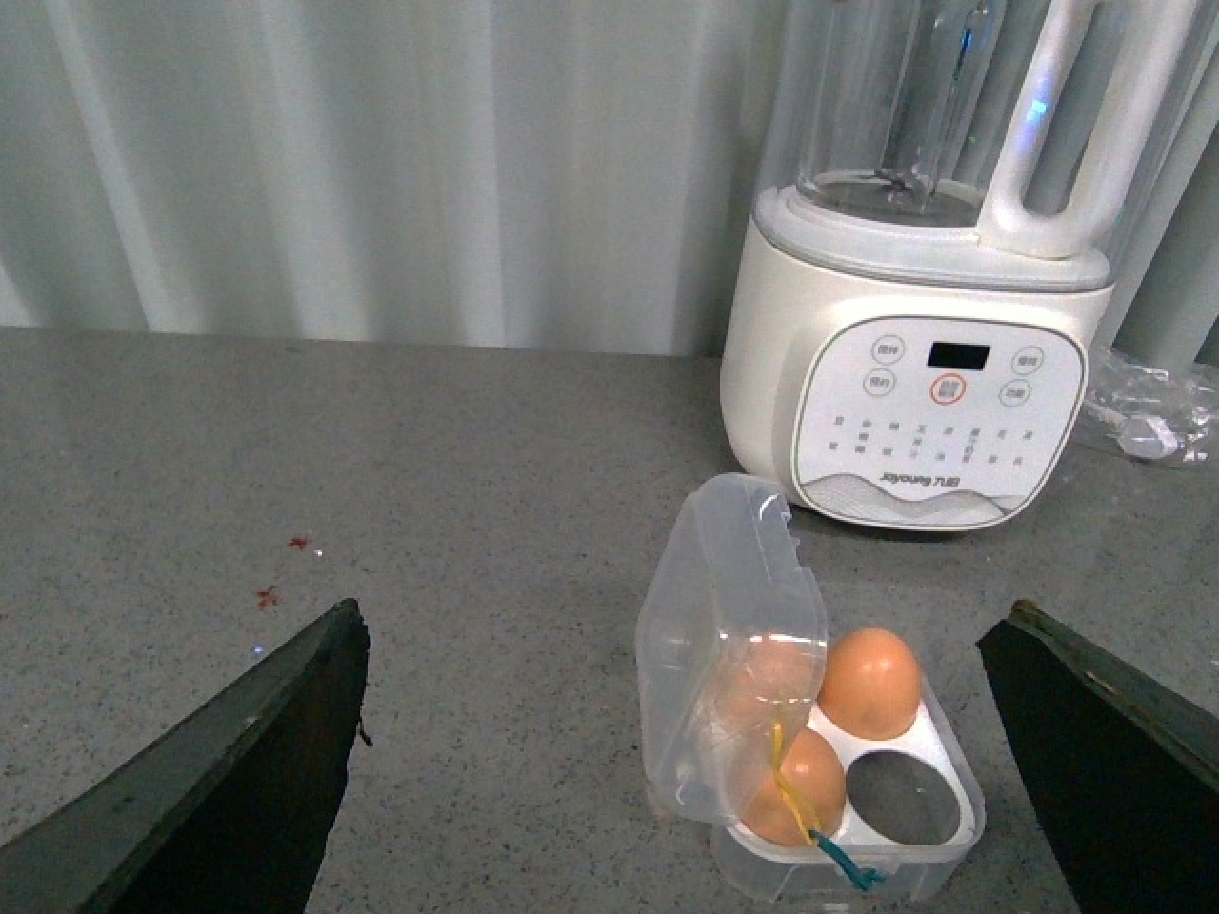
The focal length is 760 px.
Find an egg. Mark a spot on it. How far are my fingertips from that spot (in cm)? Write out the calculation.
Where the fingertips would meet: at (675, 629), depth ≈ 10.2 cm
Egg: at (869, 695), depth ≈ 30.2 cm
Forward = object depth − fingertip depth = 30.2 − 10.2 = 20.0 cm
Right of the fingertips ≈ 9.5 cm
Down from the fingertips ≈ 6.9 cm
Straight-line distance = √(forward² + right² + down²) = √(20.0² + 9.5² + 6.9²) = 23.2 cm
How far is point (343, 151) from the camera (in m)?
0.610
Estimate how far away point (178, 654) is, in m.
0.366
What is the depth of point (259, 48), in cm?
56.5
